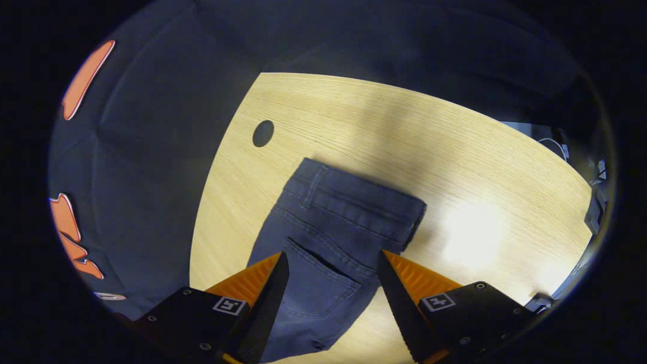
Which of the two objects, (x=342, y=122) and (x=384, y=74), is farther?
(x=384, y=74)

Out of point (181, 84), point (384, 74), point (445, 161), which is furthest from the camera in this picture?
point (384, 74)

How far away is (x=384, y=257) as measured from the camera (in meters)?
0.133

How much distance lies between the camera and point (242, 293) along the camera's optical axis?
0.266 ft

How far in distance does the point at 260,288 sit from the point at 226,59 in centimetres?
47.1

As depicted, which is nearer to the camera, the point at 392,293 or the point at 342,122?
the point at 392,293

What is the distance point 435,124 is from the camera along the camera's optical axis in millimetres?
194

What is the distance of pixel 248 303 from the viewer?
2.70 inches

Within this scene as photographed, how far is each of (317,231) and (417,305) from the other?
16.5cm

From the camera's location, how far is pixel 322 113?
0.279 meters

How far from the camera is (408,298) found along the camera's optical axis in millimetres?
76

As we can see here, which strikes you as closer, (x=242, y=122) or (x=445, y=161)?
(x=445, y=161)

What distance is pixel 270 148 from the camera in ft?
1.056

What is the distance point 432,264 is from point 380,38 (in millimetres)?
614

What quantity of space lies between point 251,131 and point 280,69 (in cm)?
25.3

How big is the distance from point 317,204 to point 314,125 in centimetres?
14.0

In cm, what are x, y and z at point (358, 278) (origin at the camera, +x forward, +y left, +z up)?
(18.7, -3.9, -12.3)

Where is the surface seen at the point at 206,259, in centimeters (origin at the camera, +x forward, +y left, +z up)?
(39.6, 31.0, -23.4)

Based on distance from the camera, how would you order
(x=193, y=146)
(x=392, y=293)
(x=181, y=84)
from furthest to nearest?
(x=193, y=146)
(x=181, y=84)
(x=392, y=293)

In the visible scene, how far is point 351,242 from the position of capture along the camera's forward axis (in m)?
0.197

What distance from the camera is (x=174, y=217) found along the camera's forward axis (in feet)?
1.227

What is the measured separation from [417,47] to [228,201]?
0.709m

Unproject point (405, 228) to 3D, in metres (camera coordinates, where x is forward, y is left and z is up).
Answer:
(0.171, -0.081, -0.053)
